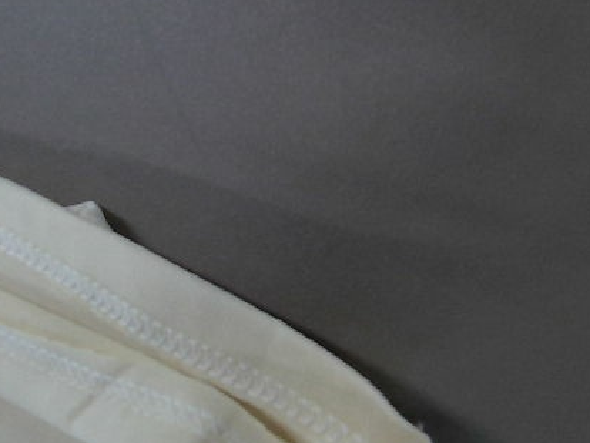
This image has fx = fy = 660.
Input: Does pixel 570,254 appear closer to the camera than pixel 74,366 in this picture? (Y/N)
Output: Y
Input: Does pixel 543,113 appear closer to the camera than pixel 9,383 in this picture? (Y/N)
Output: Y
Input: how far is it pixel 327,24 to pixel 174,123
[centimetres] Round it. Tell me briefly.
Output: distance from pixel 327,24 to pixel 174,123 is roughly 5 cm
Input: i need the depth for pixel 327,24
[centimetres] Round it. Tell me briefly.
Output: The distance from the camera to pixel 327,24 is 17 cm.
